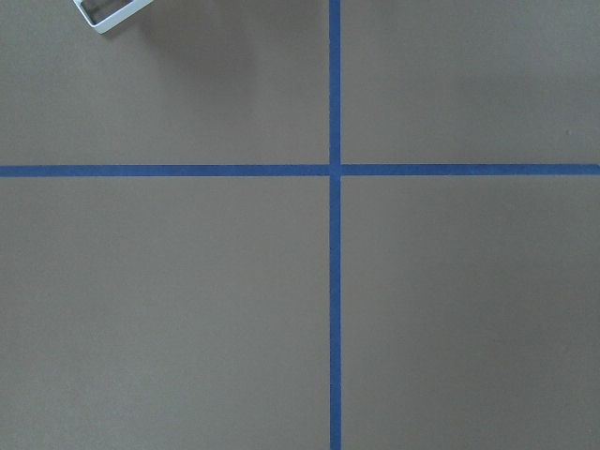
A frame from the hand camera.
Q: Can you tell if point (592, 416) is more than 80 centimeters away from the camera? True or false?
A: false
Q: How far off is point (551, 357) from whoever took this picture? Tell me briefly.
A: Depth: 38.6 centimeters.
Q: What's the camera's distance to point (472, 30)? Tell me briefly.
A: Looks like 37.6 centimeters.
